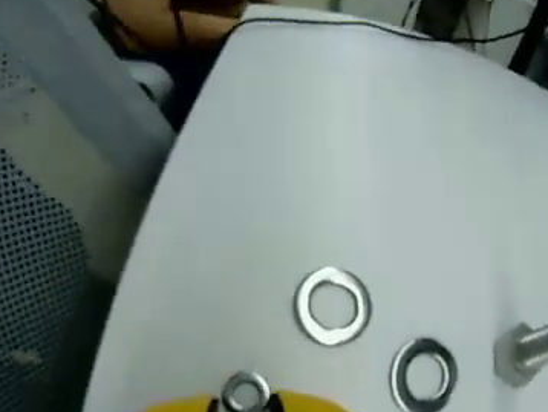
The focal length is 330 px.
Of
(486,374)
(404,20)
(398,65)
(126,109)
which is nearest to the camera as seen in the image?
(486,374)

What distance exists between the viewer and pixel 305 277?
0.142 metres

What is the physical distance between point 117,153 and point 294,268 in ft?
0.384

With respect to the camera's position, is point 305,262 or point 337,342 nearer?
point 337,342

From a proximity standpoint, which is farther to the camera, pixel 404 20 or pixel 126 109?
pixel 404 20

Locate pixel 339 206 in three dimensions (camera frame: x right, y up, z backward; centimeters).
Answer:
(3.4, 0.1, -16.6)

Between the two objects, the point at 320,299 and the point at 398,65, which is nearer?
the point at 320,299

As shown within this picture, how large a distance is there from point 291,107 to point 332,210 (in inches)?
3.29

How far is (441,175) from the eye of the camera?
18.6 centimetres

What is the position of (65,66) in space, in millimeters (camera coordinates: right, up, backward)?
(-101, 76, -129)

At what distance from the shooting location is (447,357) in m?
0.122

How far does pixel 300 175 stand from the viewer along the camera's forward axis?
0.176 metres

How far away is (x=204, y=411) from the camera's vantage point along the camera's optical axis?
0.081 meters

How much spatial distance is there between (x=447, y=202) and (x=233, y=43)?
216 millimetres

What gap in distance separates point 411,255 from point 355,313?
44mm

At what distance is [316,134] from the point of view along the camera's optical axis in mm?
197

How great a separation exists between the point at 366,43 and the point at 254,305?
271 millimetres

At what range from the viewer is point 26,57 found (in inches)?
4.45

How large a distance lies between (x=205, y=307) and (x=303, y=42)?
247 mm

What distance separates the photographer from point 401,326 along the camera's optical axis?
0.429 feet

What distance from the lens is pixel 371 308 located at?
0.442 feet

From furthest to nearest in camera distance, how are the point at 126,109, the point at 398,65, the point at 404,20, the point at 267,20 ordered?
the point at 404,20 > the point at 267,20 > the point at 398,65 > the point at 126,109

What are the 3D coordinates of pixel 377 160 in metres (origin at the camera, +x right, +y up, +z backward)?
(0.062, 0.029, -0.188)
